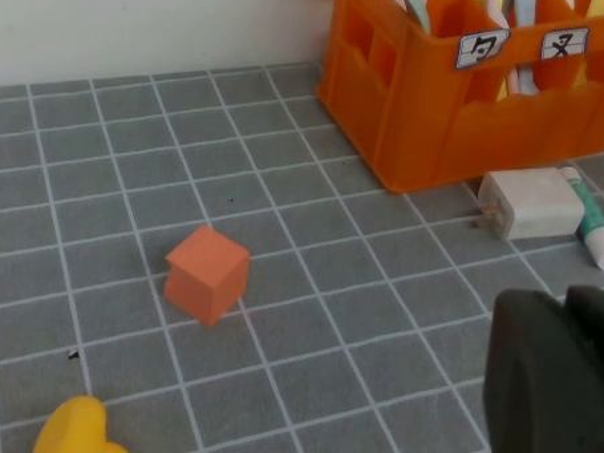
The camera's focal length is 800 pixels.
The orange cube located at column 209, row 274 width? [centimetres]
approximately 5 cm
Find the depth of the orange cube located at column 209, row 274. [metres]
approximately 0.47 m
